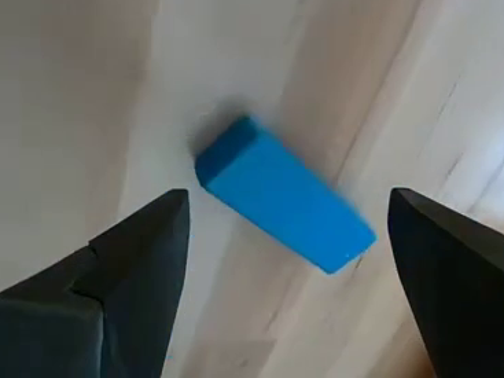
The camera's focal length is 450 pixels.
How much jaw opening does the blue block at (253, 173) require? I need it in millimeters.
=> about 26 millimeters
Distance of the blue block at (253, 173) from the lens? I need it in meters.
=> about 0.142 meters
